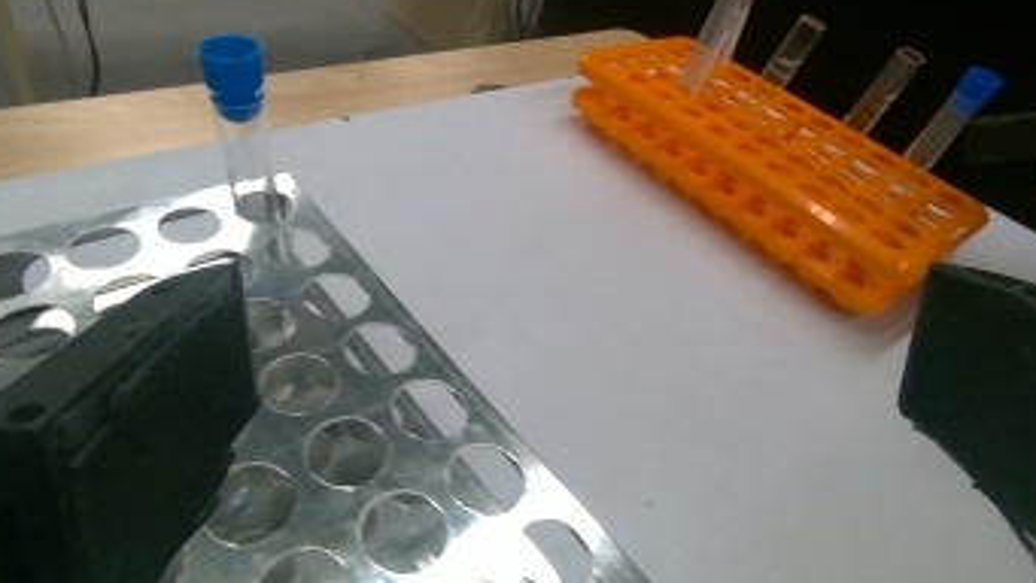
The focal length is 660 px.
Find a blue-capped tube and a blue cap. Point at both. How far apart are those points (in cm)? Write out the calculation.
Blue-capped tube: at (979, 83), depth: about 31.1 cm
Blue cap: at (226, 53), depth: about 17.2 cm
Gap in the image plane: about 30.2 cm
Depth gap = 31.1 - 17.2 = 13.9 cm
Straight-line distance = sqrt(gap in the image plane^2 + depth gap^2) = sqrt(30.2^2 + 13.9^2) = 33.2 cm
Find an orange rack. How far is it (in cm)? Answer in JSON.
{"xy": [821, 198], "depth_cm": 35.5}
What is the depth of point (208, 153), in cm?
34.9
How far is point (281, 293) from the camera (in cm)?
18.4
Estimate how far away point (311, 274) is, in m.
0.19
